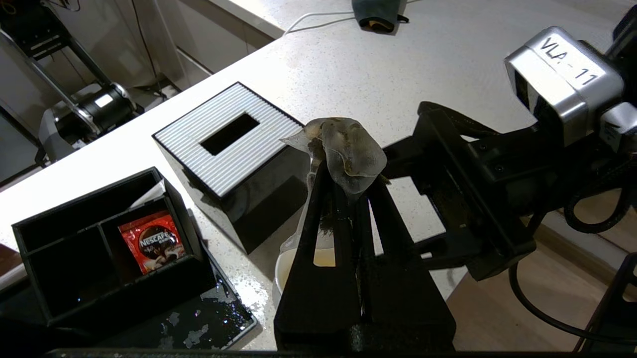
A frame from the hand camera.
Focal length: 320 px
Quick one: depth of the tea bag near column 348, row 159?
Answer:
11.2 centimetres.
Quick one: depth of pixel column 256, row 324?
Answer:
39.5 centimetres.
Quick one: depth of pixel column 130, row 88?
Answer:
159.8 centimetres.
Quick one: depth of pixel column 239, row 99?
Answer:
41.0 centimetres.
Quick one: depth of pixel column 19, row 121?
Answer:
130.5 centimetres.
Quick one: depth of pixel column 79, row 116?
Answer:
109.4 centimetres.
